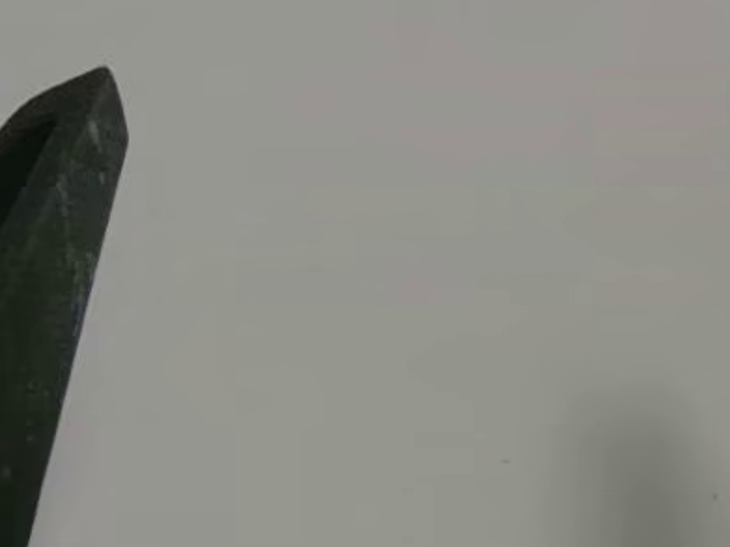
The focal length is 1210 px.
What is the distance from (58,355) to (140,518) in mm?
104

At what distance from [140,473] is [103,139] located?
4.06 inches

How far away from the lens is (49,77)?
0.930 ft

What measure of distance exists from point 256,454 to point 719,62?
12.5 centimetres

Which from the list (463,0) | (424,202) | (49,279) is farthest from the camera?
(463,0)

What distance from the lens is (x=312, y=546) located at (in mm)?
196

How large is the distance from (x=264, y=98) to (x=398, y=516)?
10.7cm

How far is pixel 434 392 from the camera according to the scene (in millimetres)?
209

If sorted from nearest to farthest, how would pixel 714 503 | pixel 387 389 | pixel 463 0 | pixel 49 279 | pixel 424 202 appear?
pixel 49 279
pixel 714 503
pixel 387 389
pixel 424 202
pixel 463 0

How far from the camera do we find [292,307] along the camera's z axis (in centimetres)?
22.7

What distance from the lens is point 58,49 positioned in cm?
29.0

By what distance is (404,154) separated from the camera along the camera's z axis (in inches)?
9.69

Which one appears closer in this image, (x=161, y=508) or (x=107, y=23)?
(x=161, y=508)

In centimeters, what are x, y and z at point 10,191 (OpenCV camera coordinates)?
(-2.9, -0.7, 10.2)

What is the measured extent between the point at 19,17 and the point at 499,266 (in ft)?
0.48

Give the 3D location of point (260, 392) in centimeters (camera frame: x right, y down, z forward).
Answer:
(-1.8, 2.0, 21.6)

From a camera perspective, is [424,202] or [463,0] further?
[463,0]

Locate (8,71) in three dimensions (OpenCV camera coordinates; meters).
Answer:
(-0.083, -0.048, 0.288)

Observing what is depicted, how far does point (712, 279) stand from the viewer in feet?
0.70

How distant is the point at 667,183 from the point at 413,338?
0.06m

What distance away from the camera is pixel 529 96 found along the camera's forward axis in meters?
0.25

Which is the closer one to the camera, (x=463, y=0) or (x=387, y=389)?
(x=387, y=389)

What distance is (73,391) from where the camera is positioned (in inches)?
8.82
